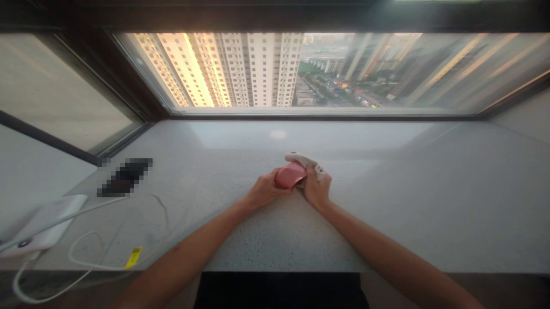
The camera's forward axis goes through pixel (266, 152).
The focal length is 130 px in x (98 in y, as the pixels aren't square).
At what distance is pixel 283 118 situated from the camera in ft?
2.420

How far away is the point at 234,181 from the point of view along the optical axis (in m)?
0.422

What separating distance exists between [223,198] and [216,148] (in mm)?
275

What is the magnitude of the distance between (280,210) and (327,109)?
74.8cm

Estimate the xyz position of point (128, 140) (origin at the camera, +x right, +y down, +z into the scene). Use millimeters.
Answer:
(-595, -67, 573)

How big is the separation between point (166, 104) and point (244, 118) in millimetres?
402

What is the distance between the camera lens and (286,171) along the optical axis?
0.341 metres

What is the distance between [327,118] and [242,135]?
476 mm

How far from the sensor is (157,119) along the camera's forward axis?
70.0 centimetres

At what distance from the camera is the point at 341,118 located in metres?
0.709

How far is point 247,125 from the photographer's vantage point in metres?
0.690

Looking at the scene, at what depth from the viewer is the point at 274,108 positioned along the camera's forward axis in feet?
2.563

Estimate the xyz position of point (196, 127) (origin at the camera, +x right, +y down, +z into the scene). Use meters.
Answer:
(-0.358, -0.167, 0.677)

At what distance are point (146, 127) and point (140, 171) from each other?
0.363 meters

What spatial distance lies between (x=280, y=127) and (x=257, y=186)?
1.474 feet

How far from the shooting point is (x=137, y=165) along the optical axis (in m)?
0.469

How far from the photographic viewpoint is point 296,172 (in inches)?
13.21

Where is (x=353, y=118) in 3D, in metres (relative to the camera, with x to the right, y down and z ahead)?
(0.469, -0.242, 0.710)
